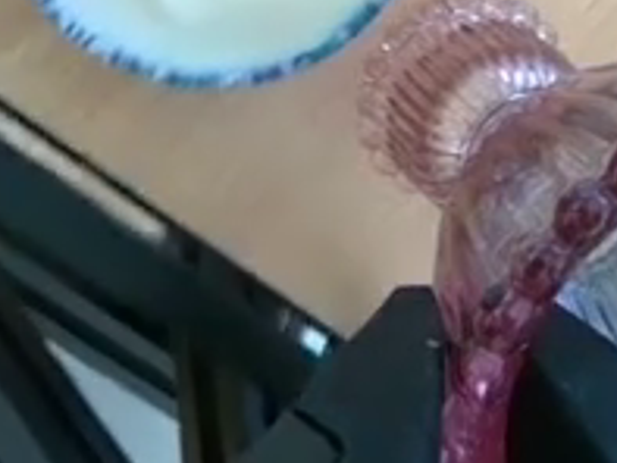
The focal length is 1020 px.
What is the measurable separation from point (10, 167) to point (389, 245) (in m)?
0.082

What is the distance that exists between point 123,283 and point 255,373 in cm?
2.8

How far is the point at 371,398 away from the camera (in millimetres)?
77

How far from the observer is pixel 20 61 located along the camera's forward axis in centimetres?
17.5

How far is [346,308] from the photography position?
0.685 feet

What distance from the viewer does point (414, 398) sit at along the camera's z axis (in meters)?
0.077

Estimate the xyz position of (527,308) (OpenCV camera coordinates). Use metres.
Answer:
(0.019, 0.006, 0.086)

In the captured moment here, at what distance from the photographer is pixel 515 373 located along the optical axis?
0.292ft

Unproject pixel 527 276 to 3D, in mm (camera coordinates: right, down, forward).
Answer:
(19, 4, 85)

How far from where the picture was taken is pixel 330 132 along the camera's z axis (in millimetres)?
191

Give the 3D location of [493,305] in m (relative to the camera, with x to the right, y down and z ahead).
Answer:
(0.016, 0.006, 0.087)

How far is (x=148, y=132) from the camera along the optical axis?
186mm

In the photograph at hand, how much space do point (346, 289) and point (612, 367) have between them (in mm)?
125

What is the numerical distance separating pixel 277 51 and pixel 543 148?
5.8 centimetres

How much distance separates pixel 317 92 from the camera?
0.187 meters

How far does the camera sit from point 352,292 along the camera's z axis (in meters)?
0.207
